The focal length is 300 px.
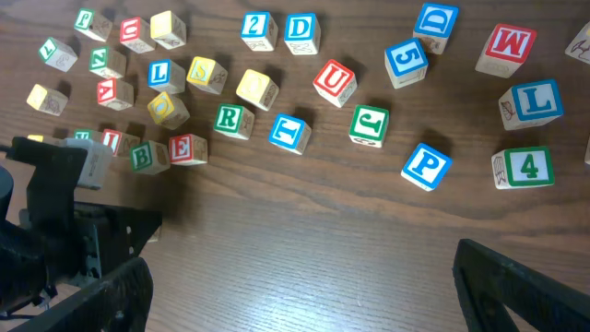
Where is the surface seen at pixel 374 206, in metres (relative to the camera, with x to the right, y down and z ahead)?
(0.079, 0.040, 0.288)

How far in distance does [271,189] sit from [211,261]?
10.5 cm

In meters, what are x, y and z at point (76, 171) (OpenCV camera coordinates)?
(-0.179, 0.005, 0.247)

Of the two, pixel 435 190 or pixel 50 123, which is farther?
pixel 50 123

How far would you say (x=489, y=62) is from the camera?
25.6 centimetres

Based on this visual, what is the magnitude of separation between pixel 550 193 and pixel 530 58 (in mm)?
120

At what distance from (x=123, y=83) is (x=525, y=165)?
17.33 inches

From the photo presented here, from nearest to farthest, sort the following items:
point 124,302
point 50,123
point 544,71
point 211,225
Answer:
1. point 124,302
2. point 544,71
3. point 211,225
4. point 50,123

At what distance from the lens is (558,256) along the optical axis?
0.785ft

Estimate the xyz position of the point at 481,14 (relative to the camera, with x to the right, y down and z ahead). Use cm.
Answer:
(18.1, -14.3, 28.3)

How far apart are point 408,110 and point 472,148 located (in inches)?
2.62

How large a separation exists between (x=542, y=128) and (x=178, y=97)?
38.3 cm

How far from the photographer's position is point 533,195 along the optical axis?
0.821 ft

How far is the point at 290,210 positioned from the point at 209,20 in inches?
10.32

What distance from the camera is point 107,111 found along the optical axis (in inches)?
16.15

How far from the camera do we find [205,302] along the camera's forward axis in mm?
326

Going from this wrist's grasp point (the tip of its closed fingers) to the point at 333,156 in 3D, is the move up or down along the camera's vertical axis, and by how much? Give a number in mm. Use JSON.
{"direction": "up", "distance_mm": 43}

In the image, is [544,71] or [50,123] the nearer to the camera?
[544,71]

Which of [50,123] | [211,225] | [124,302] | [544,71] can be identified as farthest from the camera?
[50,123]

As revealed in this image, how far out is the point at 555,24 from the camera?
0.263 m

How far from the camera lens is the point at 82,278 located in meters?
0.257

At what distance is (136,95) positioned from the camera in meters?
0.397

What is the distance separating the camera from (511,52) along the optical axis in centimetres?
24.3

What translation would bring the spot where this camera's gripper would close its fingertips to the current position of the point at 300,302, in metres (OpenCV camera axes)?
(0.008, 0.102, 0.201)

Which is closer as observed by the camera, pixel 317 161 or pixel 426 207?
pixel 426 207

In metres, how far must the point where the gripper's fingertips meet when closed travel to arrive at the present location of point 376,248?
0.208

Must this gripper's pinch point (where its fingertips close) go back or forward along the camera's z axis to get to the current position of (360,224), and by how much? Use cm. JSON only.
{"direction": "forward", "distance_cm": 19.4}
